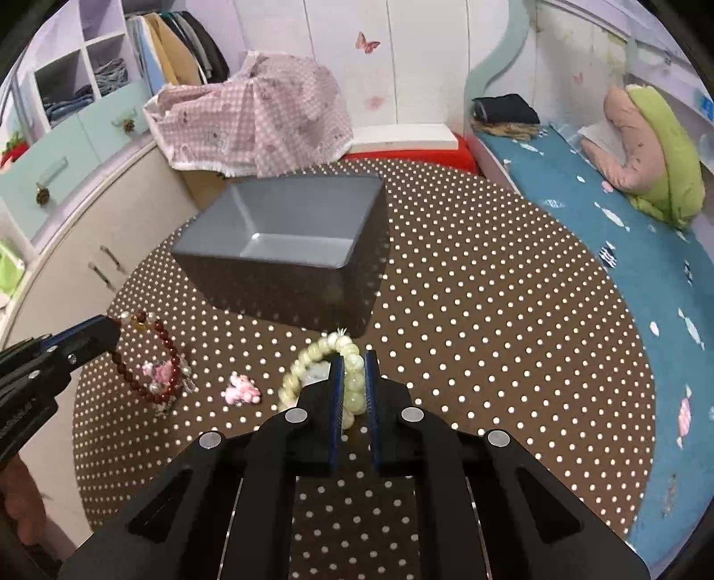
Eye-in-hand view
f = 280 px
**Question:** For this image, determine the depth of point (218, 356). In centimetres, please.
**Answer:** approximately 19.4 centimetres

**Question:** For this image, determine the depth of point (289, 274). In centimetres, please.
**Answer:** approximately 15.0 centimetres

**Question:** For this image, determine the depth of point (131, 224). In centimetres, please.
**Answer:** approximately 67.9 centimetres

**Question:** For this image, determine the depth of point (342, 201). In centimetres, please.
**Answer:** approximately 21.4 centimetres

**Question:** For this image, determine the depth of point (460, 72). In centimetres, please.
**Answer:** approximately 101.9 centimetres

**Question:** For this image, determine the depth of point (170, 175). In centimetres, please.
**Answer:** approximately 82.3 centimetres

